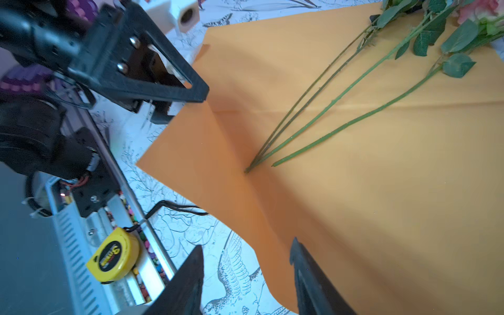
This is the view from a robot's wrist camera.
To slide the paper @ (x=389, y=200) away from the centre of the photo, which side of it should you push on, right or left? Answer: left
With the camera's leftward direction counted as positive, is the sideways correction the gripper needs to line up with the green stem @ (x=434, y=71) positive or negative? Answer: negative
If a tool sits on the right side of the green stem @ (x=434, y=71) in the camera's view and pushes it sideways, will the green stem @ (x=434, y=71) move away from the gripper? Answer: no
